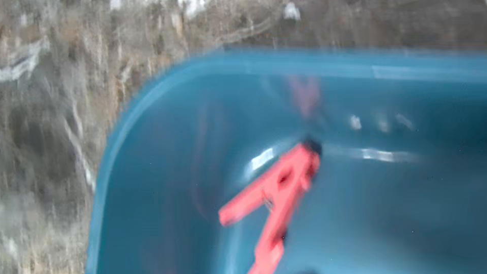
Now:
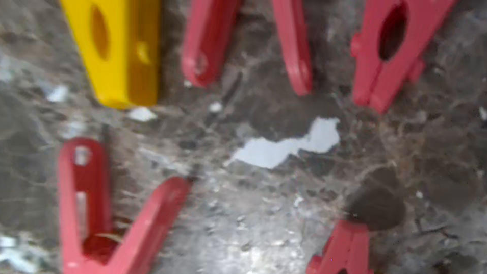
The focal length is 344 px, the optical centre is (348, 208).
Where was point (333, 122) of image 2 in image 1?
out of view
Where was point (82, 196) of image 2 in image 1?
out of view
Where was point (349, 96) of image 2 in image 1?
out of view
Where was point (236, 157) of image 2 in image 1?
out of view
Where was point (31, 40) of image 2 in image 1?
out of view
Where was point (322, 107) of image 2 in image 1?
out of view
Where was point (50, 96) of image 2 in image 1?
out of view
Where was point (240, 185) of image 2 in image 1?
out of view
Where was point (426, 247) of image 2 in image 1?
out of view
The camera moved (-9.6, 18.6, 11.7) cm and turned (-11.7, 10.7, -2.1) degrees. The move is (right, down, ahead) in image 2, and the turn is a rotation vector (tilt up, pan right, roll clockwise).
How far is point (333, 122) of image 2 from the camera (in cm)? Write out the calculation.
In image 1: out of view, so can't triangulate
Estimated depth ≈ 9.2 cm
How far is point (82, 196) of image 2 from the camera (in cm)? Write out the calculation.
In image 1: out of view, so can't triangulate
Estimated depth ≈ 9.5 cm
